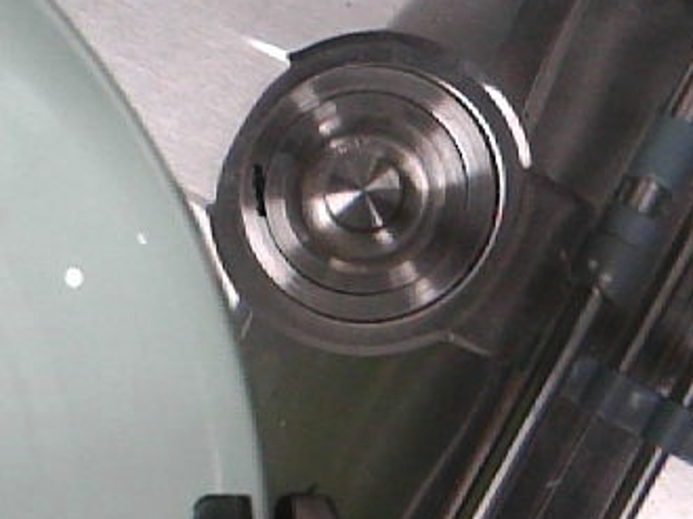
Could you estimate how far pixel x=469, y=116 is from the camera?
Approx. 0.43 meters.
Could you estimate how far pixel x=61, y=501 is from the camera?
Approx. 0.15 meters.
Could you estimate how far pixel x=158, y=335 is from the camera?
Approx. 0.15 meters.
